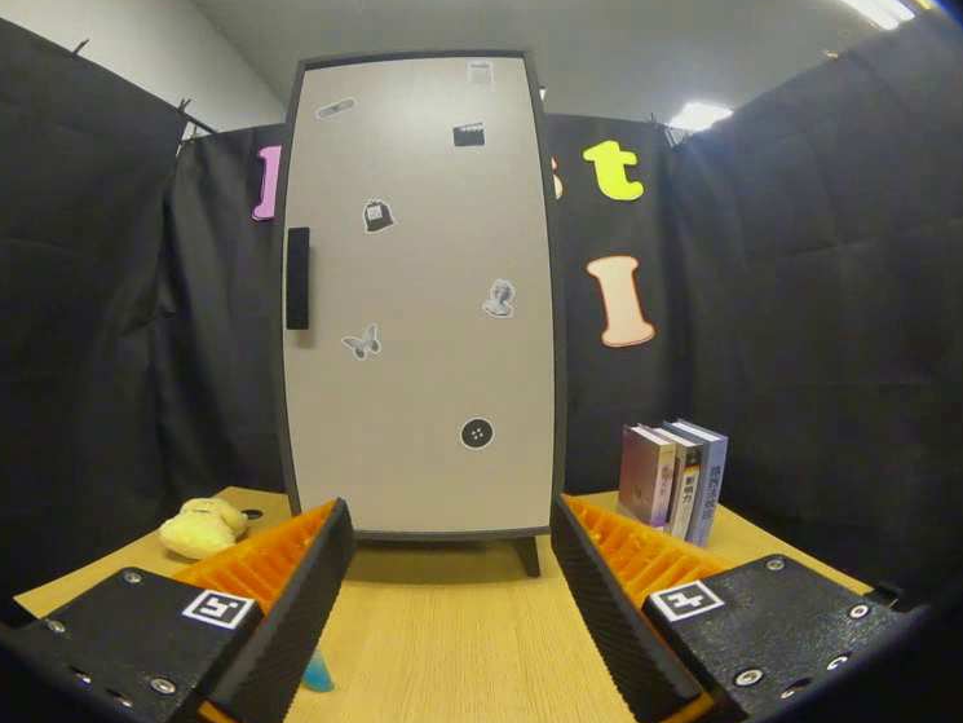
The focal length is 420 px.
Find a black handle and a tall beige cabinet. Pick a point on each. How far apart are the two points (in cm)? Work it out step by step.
Black handle: pixel (297, 278), depth ~ 49.4 cm
Tall beige cabinet: pixel (419, 296), depth ~ 50.9 cm
Offset in the image plane ~ 15.3 cm
Depth offset = 50.9 - 49.4 = 1.5 cm
Total distance = sqrt(offset in the image plane**2 + depth offset**2) = sqrt(15.3**2 + 1.5**2) = 15.4 cm
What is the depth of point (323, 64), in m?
0.51
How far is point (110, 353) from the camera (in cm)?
93.1
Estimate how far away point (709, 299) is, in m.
1.06
